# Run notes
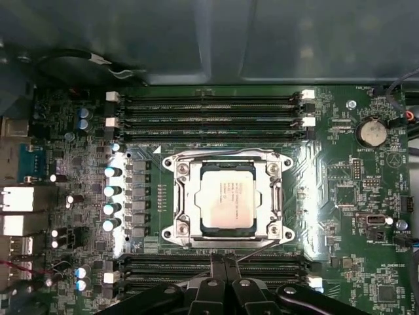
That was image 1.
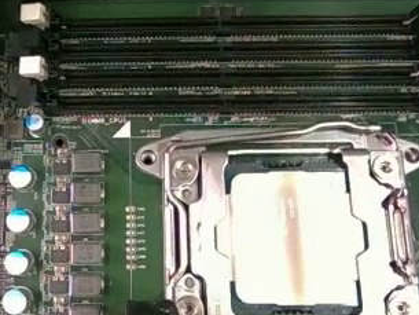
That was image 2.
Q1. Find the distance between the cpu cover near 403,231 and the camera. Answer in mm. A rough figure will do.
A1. Depth: 198mm.

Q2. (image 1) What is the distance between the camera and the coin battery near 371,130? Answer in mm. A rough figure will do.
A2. 199mm or so.

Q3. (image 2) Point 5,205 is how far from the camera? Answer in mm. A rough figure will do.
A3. It's about 186mm away.

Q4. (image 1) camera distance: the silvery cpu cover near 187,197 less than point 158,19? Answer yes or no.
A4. no

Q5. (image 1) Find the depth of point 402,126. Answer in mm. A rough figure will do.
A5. I'd say 196mm.

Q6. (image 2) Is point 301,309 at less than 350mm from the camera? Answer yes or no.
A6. yes

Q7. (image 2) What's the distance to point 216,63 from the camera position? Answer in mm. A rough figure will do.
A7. Point 216,63 sits about 203mm away.

